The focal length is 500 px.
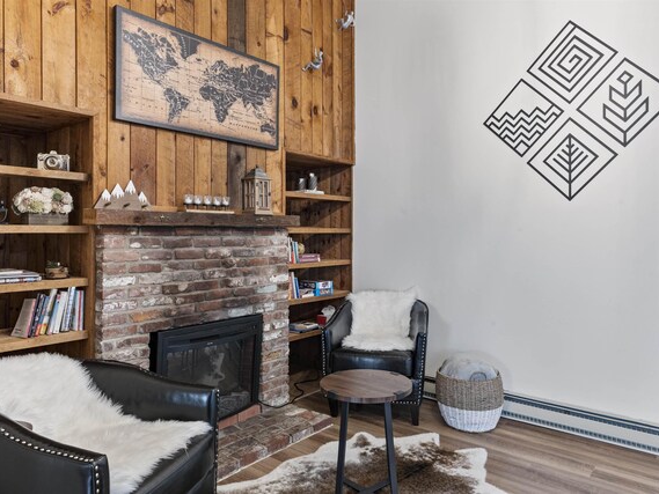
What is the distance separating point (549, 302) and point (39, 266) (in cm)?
314

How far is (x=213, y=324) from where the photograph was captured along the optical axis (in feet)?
9.91

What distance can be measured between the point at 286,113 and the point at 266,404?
2125mm

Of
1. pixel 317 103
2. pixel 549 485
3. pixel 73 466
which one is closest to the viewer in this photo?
pixel 73 466

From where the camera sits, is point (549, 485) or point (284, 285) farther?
point (284, 285)

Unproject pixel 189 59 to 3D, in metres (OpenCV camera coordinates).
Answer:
(-0.86, -1.15, 3.05)

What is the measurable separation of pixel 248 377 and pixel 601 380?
87.9 inches

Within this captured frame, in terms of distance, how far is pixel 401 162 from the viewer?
4063mm

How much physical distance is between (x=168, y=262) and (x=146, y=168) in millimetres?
556

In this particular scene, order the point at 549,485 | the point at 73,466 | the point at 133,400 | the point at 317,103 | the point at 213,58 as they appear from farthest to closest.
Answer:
1. the point at 317,103
2. the point at 213,58
3. the point at 549,485
4. the point at 133,400
5. the point at 73,466

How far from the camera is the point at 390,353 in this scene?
10.9ft

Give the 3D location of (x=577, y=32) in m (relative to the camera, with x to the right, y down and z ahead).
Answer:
(1.59, -1.37, 3.19)

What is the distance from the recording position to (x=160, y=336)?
2757 mm

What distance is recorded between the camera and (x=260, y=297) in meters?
3.39

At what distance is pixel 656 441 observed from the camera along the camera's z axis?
2.89m

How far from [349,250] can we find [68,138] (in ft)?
7.89

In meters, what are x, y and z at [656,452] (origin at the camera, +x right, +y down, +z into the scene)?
(1.88, 1.19, 2.88)

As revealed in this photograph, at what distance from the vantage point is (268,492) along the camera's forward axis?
2377 millimetres

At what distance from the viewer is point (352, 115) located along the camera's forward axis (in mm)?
4391

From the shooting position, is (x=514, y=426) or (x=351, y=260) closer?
(x=514, y=426)

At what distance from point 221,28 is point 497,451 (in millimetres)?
3136

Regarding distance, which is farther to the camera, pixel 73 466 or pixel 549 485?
pixel 549 485

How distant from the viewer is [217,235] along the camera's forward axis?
3124 millimetres
